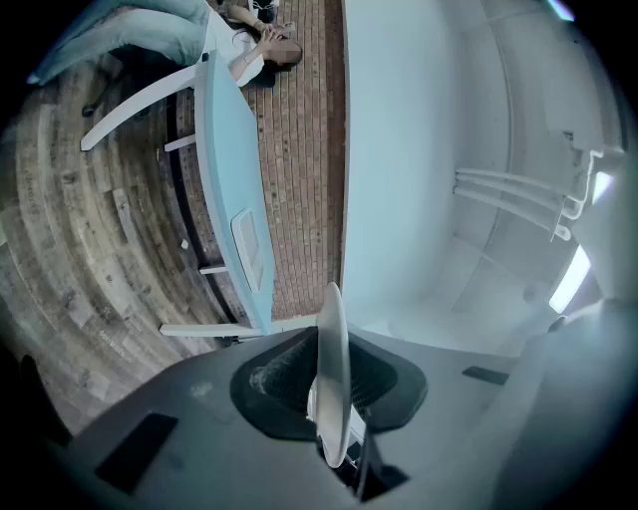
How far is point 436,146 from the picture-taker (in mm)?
1106

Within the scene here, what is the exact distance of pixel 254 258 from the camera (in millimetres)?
655

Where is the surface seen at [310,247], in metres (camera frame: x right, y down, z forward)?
(-0.110, -0.063, 1.496)

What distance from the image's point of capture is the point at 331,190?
1277 mm

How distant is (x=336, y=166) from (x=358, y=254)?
85.8cm

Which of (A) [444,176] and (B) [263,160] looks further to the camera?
(A) [444,176]

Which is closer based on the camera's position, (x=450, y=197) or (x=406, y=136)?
(x=406, y=136)

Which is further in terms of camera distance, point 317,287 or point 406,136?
point 317,287

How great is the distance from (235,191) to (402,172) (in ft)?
4.451

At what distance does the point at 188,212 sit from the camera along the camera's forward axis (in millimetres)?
1027

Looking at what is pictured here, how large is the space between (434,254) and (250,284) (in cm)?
221.8

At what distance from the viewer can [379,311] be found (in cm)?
206.8

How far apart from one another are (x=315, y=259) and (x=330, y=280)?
1.169 feet

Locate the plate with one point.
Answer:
(333, 379)

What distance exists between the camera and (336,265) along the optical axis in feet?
5.494

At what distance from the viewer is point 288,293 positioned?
1702 millimetres

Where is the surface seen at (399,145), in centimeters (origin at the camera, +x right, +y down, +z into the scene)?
(67.4, -94.1, 106.1)

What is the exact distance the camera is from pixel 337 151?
112.5 centimetres
